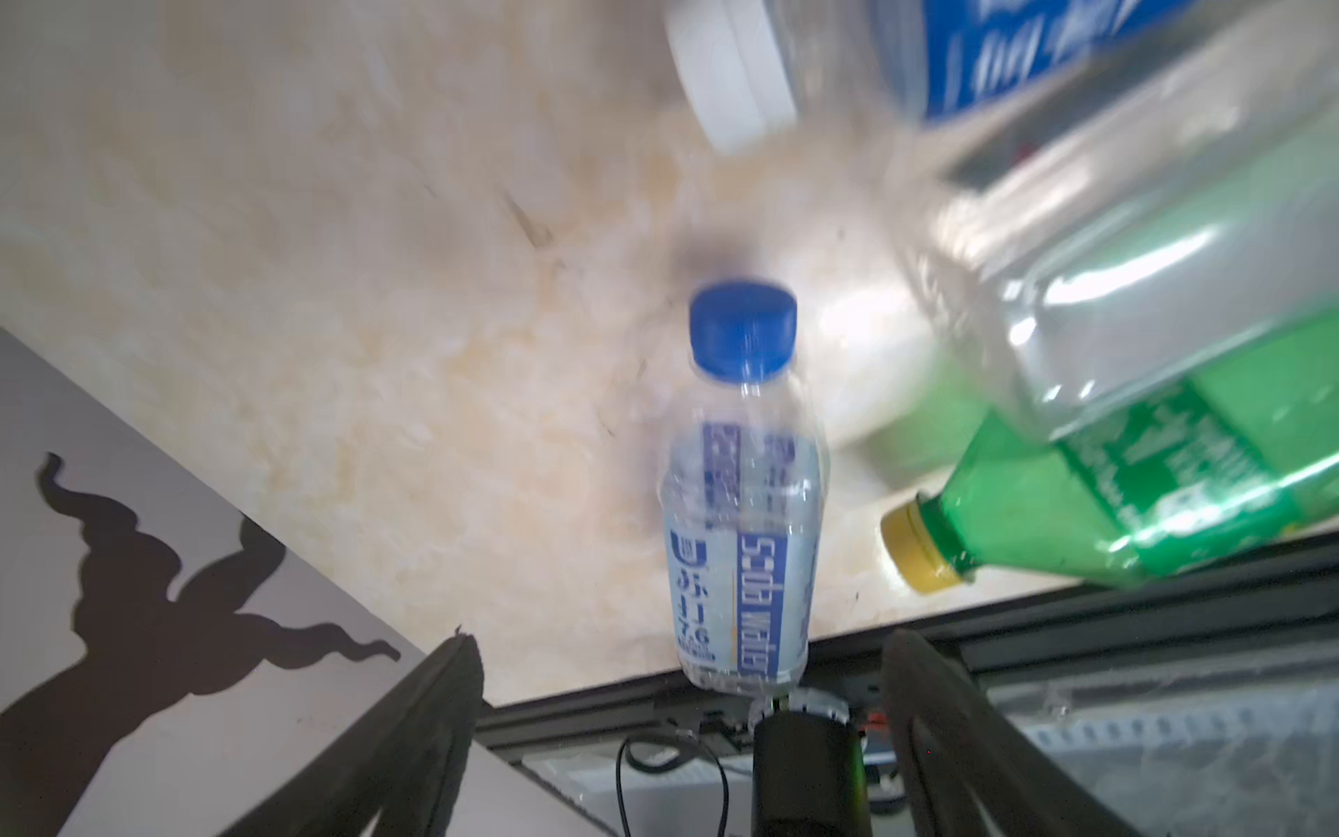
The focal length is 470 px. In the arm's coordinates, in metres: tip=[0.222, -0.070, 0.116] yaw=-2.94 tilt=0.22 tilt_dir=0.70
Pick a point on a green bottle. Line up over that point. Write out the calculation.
Green bottle: at (1206, 469)
Spot straight below the gripper: (726, 377)
Offset right in the image ≈ 0.118 m
Offset up in the image ≈ 0.021 m, after correcting for the viewing angle (in raw pixels, the point is below the landing spot)
Image right, in the arm's axes = (cos(yaw), sin(yaw)) = (cos(-2.94), sin(-2.94)) = (-0.980, -0.200)
Image up, in the arm's axes = (-sin(yaw), cos(yaw)) = (0.200, -0.980)
Move = offset right × image right + offset up × image up = 0.118 × (-0.980, -0.200) + 0.021 × (0.200, -0.980) = (-0.111, -0.044) m
Goal = tip + move = (0.222, -0.070) + (-0.111, -0.044) = (0.111, -0.114) m
Length of the move = √((-0.111)² + (-0.044)²) = 0.119 m
Lined up before the move (within 0.02 m)? 0.119 ≥ 0.02, so no
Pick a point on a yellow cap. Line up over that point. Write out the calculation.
Yellow cap: at (918, 559)
Spot straight below the gripper: (726, 377)
Offset right in the image ≈ 0.073 m
Offset up in the image ≈ -0.038 m
Image right, in the arm's axes = (cos(yaw), sin(yaw)) = (cos(-2.94), sin(-2.94)) = (-0.980, -0.200)
Image up, in the arm's axes = (-sin(yaw), cos(yaw)) = (0.200, -0.980)
Move = offset right × image right + offset up × image up = 0.073 × (-0.980, -0.200) + (-0.038) × (0.200, -0.980) = (-0.079, 0.023) m
Goal = tip + move = (0.222, -0.070) + (-0.079, 0.023) = (0.143, -0.047) m
Length of the move = √((-0.079)² + 0.023²) = 0.082 m
Lined up before the move (within 0.02 m)? 0.082 ≥ 0.02, so no
